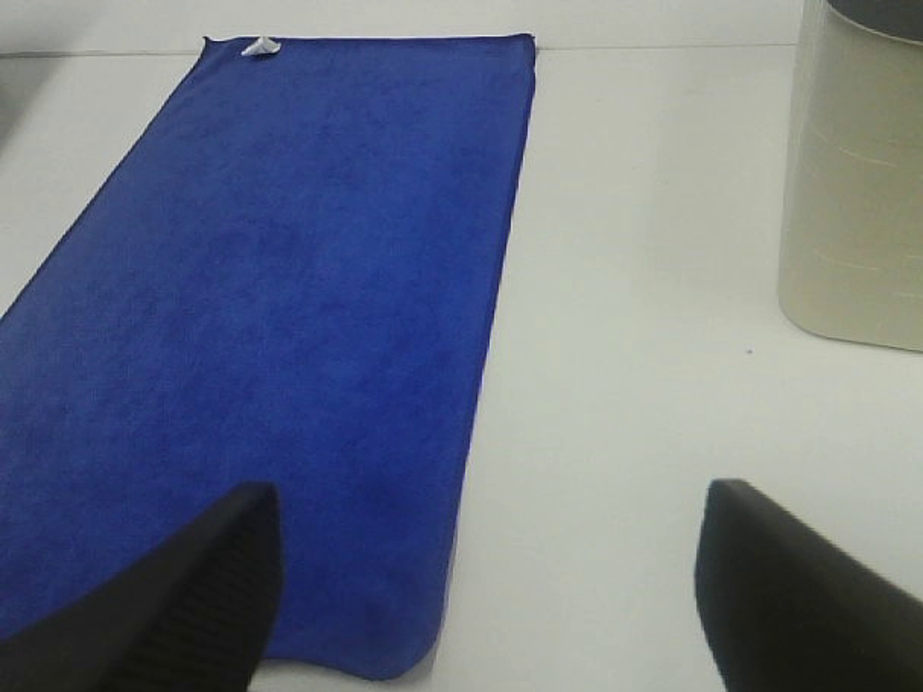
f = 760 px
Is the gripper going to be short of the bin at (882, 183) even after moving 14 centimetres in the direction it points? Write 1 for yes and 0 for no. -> 1
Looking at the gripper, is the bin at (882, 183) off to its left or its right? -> Right
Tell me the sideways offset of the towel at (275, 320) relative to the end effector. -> Left by 13.1 centimetres
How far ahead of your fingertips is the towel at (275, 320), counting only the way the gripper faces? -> 37.5 centimetres
